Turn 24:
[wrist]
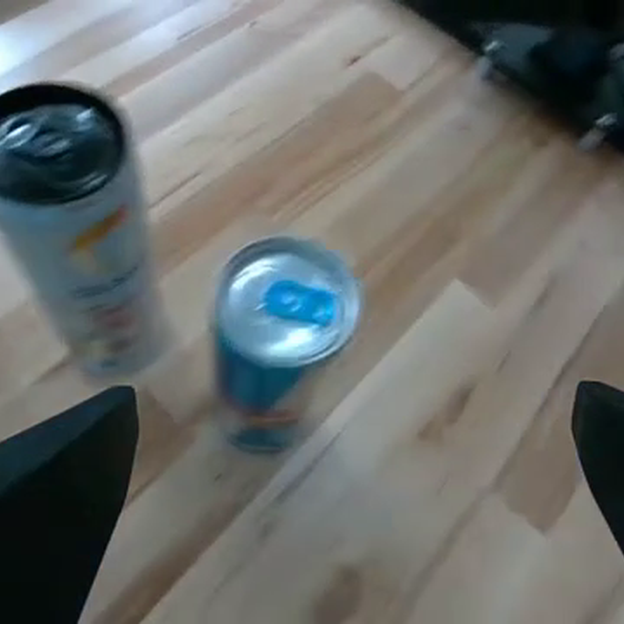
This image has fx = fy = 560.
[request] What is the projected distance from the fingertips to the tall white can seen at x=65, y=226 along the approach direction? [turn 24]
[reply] 0.091 m from the fingertips.
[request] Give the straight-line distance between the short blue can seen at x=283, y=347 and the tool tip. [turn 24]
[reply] Approximately 0.088 m.
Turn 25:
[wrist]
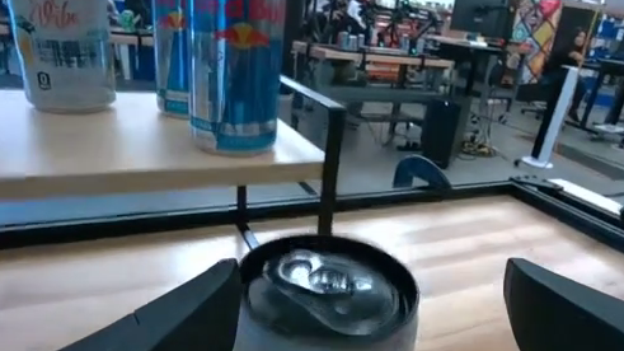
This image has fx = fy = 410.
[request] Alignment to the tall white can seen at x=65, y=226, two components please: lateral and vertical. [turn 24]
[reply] I'd say 0.090 m left and 0.020 m up.
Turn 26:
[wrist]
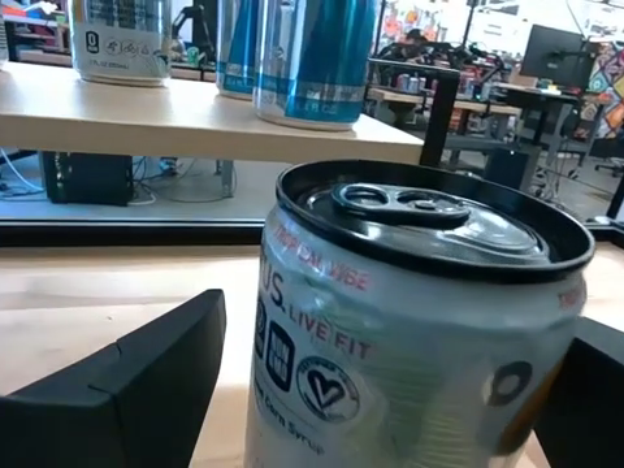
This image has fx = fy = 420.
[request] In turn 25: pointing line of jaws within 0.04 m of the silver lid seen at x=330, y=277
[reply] Yes
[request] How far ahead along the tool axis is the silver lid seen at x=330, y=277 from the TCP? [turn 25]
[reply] Estimated 0.025 m.
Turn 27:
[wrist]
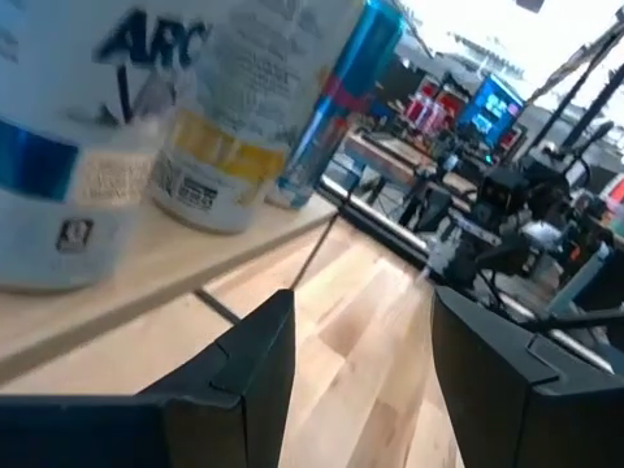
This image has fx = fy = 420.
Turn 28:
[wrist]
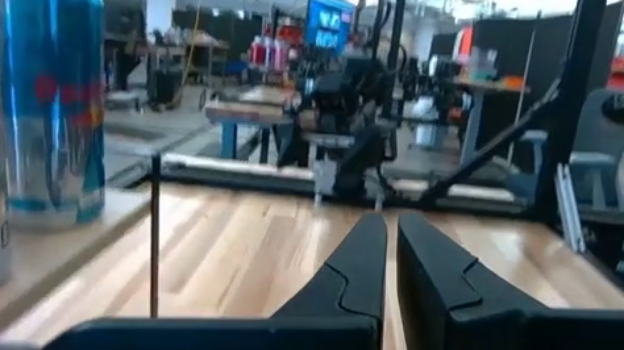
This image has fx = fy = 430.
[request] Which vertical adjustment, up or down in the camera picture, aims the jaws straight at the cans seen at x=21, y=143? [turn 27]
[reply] Go up.
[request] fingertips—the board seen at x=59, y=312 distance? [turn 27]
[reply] 0.089 m in a straight line.
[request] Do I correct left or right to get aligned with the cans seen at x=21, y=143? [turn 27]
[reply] For the cans seen at x=21, y=143, it's left.
